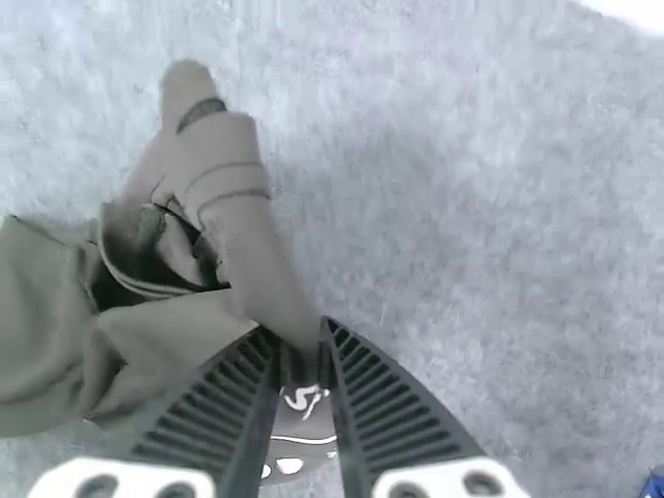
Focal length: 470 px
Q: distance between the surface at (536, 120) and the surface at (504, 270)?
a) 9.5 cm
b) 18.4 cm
a
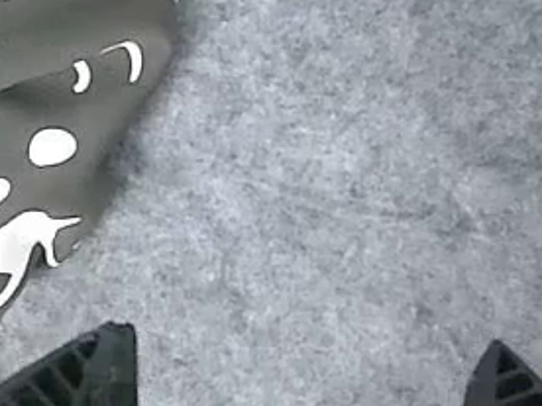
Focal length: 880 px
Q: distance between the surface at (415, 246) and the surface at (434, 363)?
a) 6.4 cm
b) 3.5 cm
b
